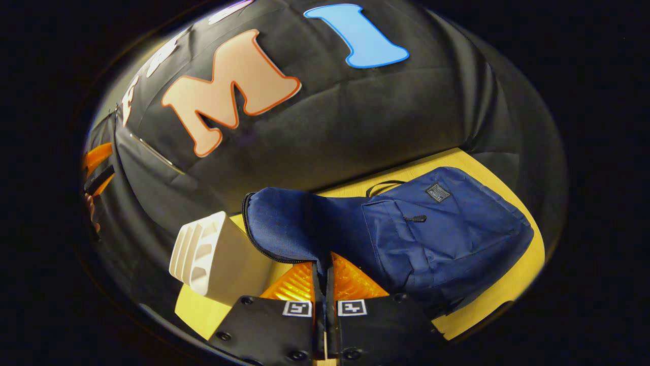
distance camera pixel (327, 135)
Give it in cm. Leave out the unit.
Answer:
35.4
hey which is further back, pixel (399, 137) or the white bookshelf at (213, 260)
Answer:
pixel (399, 137)
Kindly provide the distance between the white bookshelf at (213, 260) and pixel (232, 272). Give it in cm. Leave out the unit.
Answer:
5.2
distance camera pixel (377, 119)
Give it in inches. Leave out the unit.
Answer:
12.7
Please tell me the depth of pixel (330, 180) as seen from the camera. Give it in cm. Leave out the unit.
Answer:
46.6
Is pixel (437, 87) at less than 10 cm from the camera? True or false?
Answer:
False
